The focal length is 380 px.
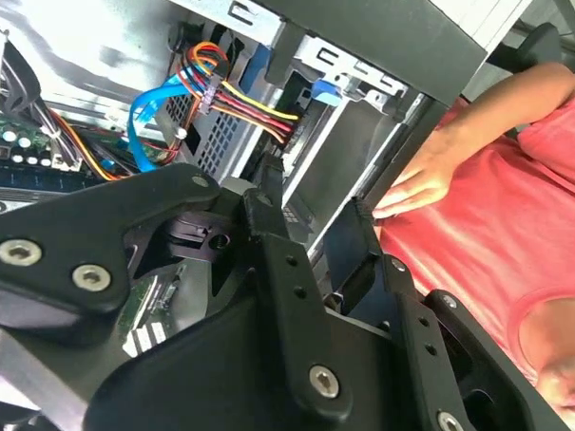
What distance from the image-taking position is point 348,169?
279 millimetres

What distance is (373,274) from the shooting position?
0.12 meters

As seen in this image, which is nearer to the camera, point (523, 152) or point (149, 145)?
point (149, 145)

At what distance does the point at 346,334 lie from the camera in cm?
8.8

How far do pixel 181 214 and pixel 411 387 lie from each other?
0.07m

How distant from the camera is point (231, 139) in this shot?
233 mm

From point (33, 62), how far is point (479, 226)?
65.2cm

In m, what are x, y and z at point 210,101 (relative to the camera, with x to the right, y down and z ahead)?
(-0.038, -0.056, 0.185)

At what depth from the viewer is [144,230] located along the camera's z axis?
90 mm

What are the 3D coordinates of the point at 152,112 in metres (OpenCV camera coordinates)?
(-0.095, -0.073, 0.263)

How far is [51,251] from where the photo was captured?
0.221ft

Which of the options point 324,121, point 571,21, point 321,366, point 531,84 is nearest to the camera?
point 321,366

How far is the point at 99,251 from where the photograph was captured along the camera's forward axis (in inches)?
2.85

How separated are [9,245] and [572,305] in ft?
2.17

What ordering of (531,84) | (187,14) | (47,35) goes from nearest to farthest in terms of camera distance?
(47,35) < (187,14) < (531,84)

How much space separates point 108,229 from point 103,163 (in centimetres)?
23.3

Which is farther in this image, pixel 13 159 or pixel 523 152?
pixel 523 152

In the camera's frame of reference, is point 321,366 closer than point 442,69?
Yes

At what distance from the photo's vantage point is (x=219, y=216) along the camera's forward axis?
117mm

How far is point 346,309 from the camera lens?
128 millimetres

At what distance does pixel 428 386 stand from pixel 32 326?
0.07 metres

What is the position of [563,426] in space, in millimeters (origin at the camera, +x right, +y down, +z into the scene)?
(63, 49, 86)

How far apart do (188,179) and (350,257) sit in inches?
2.55
